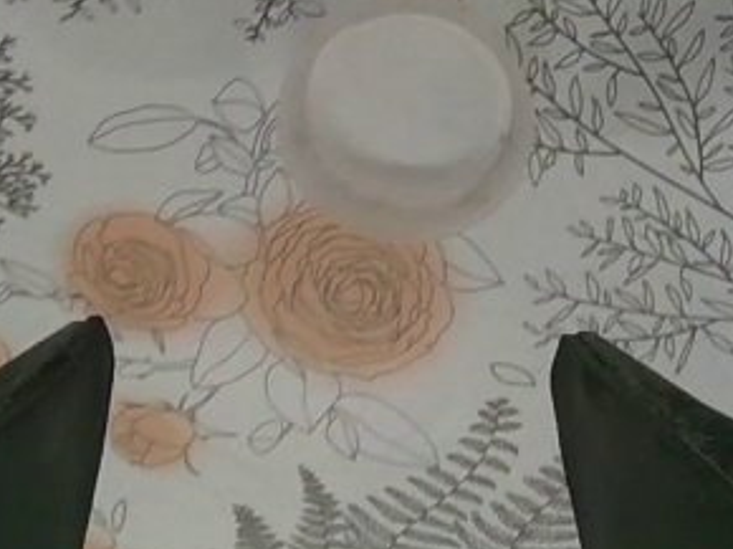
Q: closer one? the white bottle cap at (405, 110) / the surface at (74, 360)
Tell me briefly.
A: The surface at (74, 360), it seems.
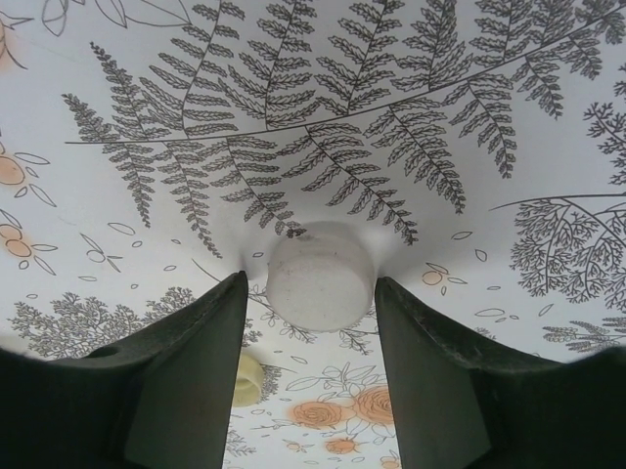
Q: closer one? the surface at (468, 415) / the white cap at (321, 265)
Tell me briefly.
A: The surface at (468, 415), it seems.
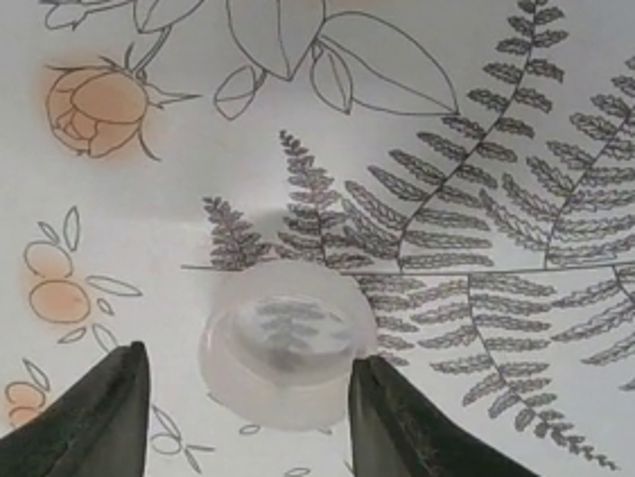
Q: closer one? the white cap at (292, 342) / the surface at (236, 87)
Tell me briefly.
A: The surface at (236, 87), it seems.
